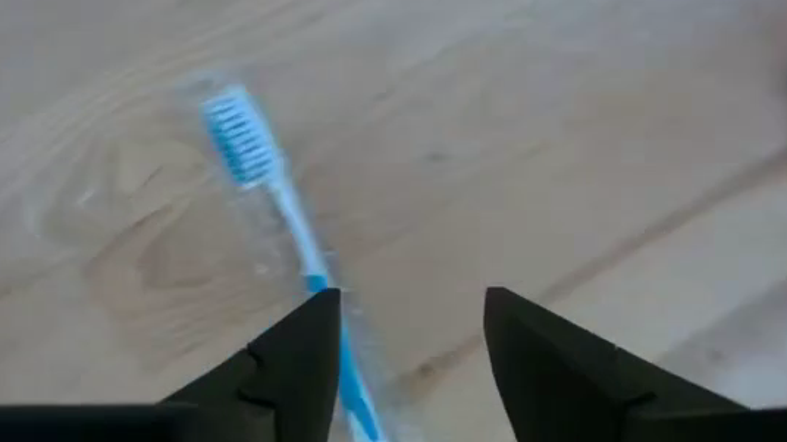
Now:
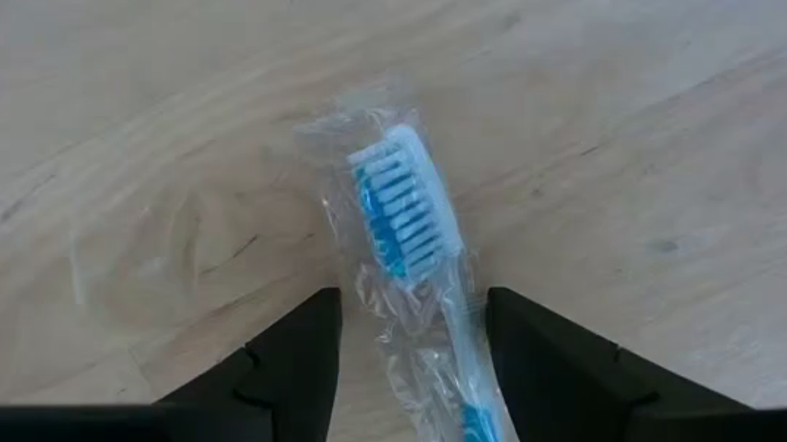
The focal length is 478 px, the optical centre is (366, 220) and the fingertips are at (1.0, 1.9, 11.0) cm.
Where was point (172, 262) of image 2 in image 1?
[100, 193]
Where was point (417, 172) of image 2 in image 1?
[245, 113]
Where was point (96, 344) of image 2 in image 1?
[45, 258]
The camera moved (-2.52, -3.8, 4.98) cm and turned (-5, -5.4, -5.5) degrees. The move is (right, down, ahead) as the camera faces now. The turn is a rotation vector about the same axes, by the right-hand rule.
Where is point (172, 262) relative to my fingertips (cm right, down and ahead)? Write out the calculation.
Match in image 1: (100, 193)
Lens distortion: small
Corrected for the turn = (100, 193) rotated by (5, 5.4, 5.5) degrees = (159, 131)
Shift in y = 131 - 262 = -131 px
Pixels from centre = 131 - 220 = -89 px
Depth = (focal length * move down - pixels from centre * move ahead) / shift = (478 * (-3.8) - (-89) * 4.98) / (-131) = (-1816.4 - (-443.22)) / (-131) = -1373.18 / (-131) = 10.5 cm
Right of the camera = (x - centre x) * depth / focal length = (172 - 366) * 10.5 / 478 = -4.3 cm
Down from the camera = (y - centre y) * depth / focal length = (262 - 220) * 10.5 / 478 = 0.9 cm
Offset = (right, down, depth) - fingertips = (-4.3, 0.9, 10.5) - (1.0, 1.9, 11.0) = (-5.3, -1.0, -0.5) cm
Between the fingers? no
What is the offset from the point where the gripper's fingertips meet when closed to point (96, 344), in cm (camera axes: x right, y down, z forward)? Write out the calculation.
Match in image 1: (45, 258)
Lens distortion: small
Corrected for the turn = (45, 258) rotated by (5, 5.4, 5.5) degrees = (107, 188)
Shift in y = 188 - 344 = -156 px
Pixels from centre = 188 - 220 = -32 px
Depth = (focal length * move down - pixels from centre * move ahead) / shift = (478 * (-3.8) - (-32) * 4.98) / (-156) = (-1816.4 - (-159.36)) / (-156) = -1657.04 / (-156) = 10.6 cm
Right of the camera = (x - centre x) * depth / focal length = (96 - 366) * 10.6 / 478 = -6.0 cm
Down from the camera = (y - centre y) * depth / focal length = (344 - 220) * 10.6 / 478 = 2.7 cm
Offset = (right, down, depth) - fingertips = (-6.0, 2.7, 10.6) - (1.0, 1.9, 11.0) = (-7.0, 0.8, -0.4) cm
Between the fingers? no
